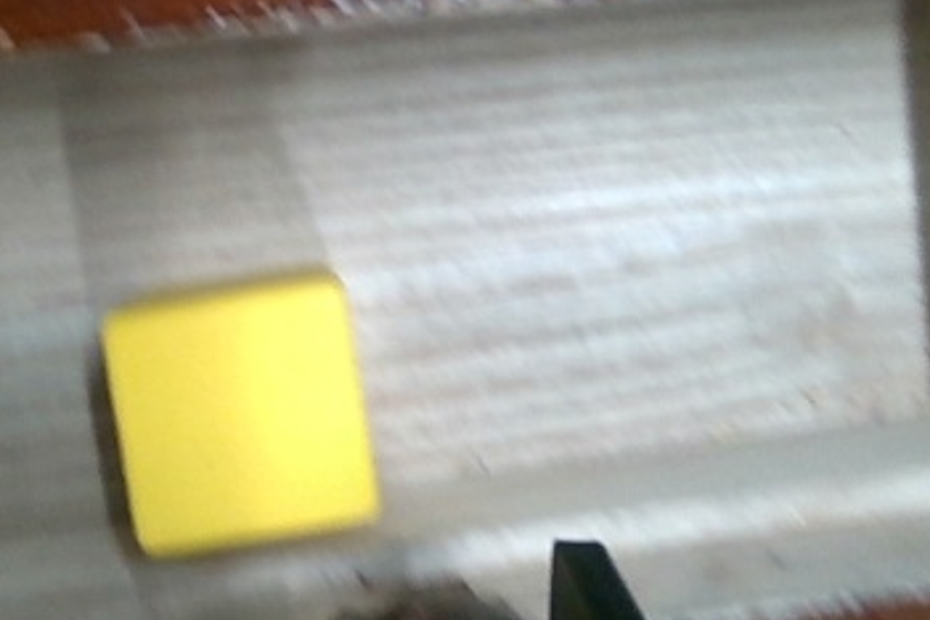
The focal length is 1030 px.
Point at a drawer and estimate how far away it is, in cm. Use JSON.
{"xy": [759, 287], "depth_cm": 25.9}
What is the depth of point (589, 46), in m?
0.256
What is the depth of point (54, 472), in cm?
25.2
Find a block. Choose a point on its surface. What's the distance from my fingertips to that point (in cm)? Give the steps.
Where the fingertips would meet: at (259, 565), depth ≈ 16.4 cm
Block: at (234, 380), depth ≈ 20.6 cm
Forward = object depth - fingertip depth = 20.6 - 16.4 = 4.2 cm
Right of the fingertips ≈ -0.8 cm
Down from the fingertips ≈ -2.2 cm
Straight-line distance = sqrt(forward^2 + right^2 + down^2) = sqrt(4.2^2 + (-0.8)^2 + (-2.2)^2) = 4.8 cm
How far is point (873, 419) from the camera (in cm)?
26.0
